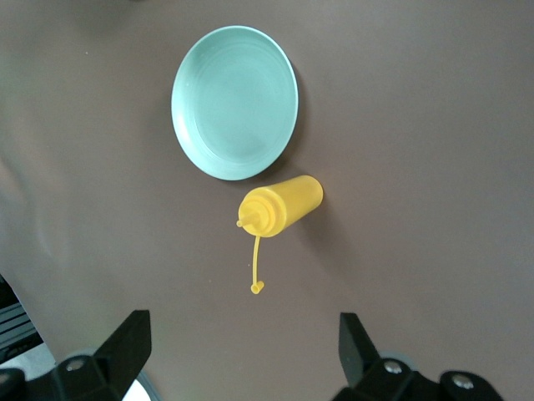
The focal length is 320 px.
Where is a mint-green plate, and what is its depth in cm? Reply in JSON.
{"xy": [234, 102], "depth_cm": 45.0}
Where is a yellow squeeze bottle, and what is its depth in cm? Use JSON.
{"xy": [271, 208], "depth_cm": 28.9}
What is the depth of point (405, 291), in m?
0.392
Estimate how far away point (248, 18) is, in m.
0.428
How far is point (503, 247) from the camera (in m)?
0.342
